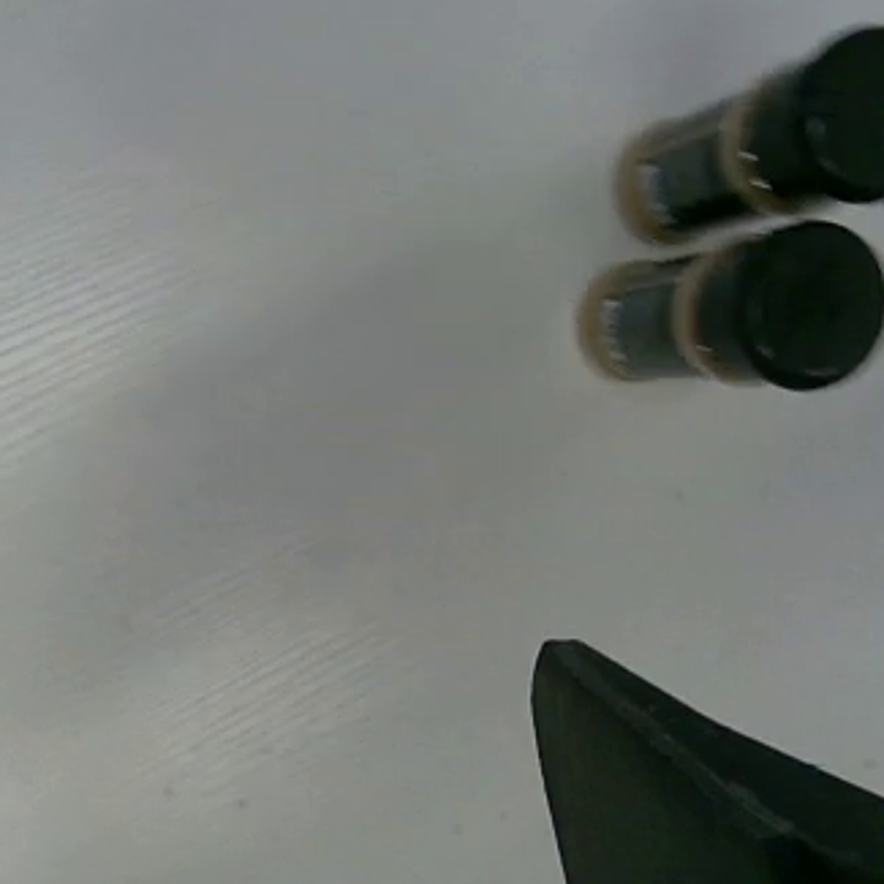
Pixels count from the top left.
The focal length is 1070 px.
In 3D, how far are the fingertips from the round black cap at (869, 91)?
Distance is 20.9cm.
